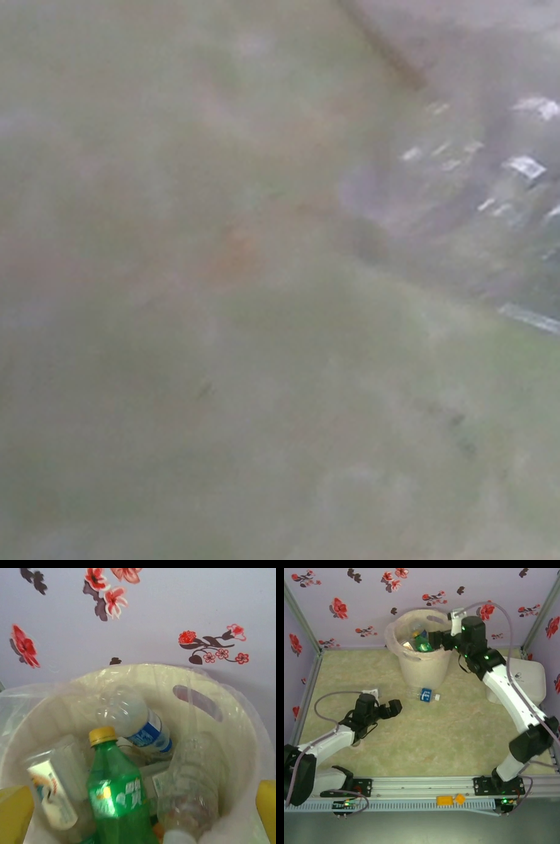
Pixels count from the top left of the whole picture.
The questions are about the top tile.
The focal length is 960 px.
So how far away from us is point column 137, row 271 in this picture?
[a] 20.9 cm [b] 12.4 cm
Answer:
[a]
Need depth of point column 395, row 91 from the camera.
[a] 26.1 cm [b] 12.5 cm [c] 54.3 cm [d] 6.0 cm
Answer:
[a]
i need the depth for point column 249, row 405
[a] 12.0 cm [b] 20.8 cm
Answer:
[b]
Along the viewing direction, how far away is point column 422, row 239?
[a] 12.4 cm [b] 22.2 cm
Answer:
[b]
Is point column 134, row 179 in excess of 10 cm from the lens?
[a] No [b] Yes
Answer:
[b]
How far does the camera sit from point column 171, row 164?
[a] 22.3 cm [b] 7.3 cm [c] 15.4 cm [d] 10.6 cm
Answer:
[a]
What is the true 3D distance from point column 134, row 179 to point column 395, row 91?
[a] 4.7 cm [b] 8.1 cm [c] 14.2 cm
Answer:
[b]
